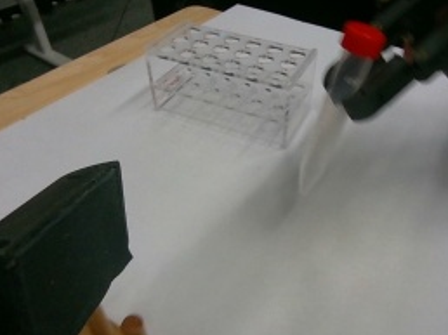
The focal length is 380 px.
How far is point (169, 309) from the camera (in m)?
0.25
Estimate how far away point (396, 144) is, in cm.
39.1
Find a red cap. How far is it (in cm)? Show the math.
Position in the image: (363, 37)
Edge pixels: (344, 34), (384, 44)
Apparent size = √((384 - 344)² + (44 - 34)²) = 41 px
Real size ≈ 2.1 cm
Depth = focal length × real size / apparent size = 380 × 2.1 / 41 = 19.5 cm
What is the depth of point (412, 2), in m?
0.23
